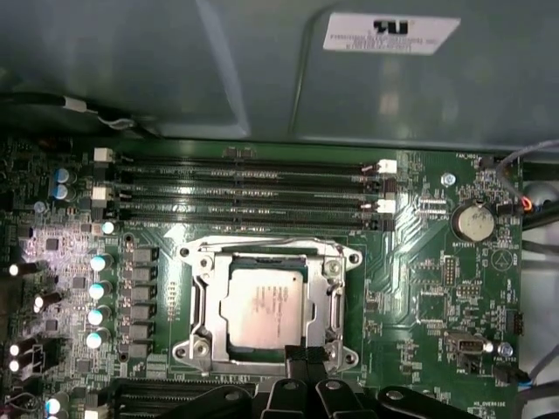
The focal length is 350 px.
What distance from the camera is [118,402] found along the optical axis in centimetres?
18.1

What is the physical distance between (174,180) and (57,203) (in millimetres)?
68

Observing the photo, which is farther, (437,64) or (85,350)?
(85,350)

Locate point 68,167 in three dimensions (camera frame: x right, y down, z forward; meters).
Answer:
(-0.118, -0.027, 0.193)

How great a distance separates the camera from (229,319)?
0.185 meters

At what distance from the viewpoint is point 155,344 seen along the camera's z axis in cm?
19.1

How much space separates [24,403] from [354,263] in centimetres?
18.9

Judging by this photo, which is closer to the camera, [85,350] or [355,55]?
[355,55]

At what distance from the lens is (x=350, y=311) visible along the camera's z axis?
0.632 ft

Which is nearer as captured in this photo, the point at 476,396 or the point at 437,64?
the point at 437,64

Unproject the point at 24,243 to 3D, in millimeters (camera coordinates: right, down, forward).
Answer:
(-142, 16, 192)

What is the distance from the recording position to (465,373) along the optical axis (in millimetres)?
193

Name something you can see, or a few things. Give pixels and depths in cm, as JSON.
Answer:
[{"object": "cpu cover", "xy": [203, 301], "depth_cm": 18.7}, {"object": "green motherboard", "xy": [418, 288], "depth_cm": 19.3}]

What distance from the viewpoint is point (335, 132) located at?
17.5cm

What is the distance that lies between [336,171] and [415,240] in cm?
5.9

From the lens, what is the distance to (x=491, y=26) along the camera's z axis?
0.081 meters

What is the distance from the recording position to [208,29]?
0.294ft

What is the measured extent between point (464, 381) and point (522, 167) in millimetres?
132
